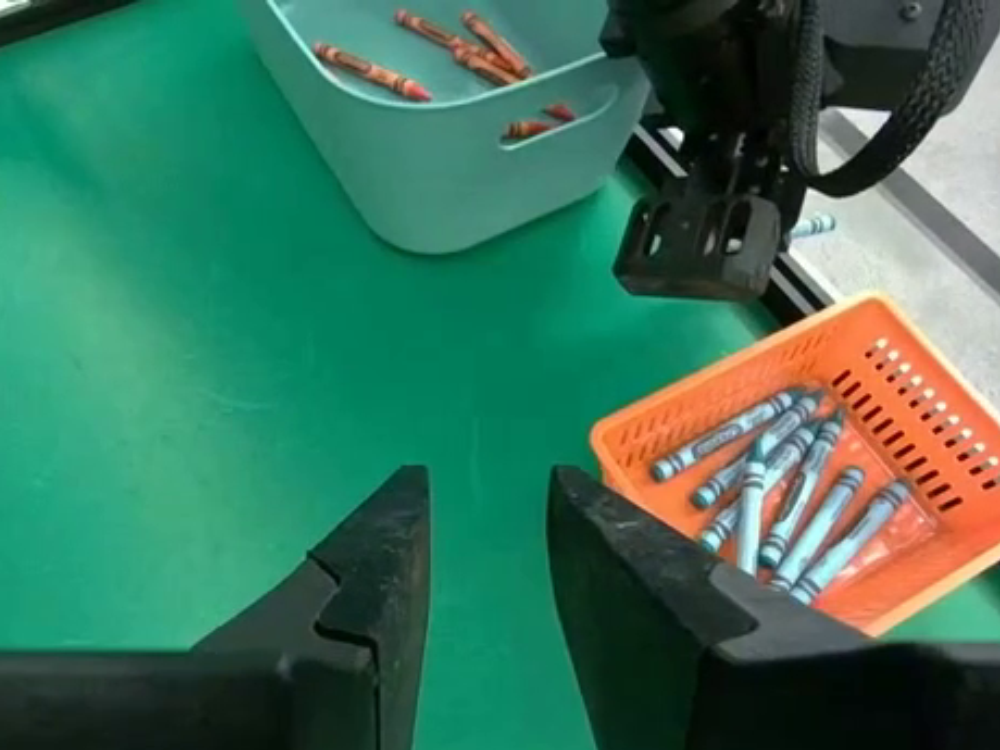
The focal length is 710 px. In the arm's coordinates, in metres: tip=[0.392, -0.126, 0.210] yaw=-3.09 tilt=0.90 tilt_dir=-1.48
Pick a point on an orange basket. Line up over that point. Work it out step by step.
Orange basket: at (920, 425)
Spot straight below the gripper: (485, 693)
Offset right in the image: about 0.194 m
Offset up in the image: about 0.102 m
Image right, in the arm's axes = (cos(yaw), sin(yaw)) = (cos(-3.09), sin(-3.09)) = (-0.999, -0.052)
Image up, in the arm's axes = (-sin(yaw), cos(yaw)) = (0.052, -0.999)
Move = offset right * image right + offset up * image up = 0.194 * (-0.999, -0.052) + 0.102 * (0.052, -0.999) = (-0.189, -0.112) m
Target = tip + move = (0.392, -0.126) + (-0.189, -0.112) = (0.203, -0.238) m
Length of the move = sqrt((-0.189)^2 + (-0.112)^2) = 0.220 m
Lined up before the move (within 0.02 m)? 0.220 >= 0.02, so no
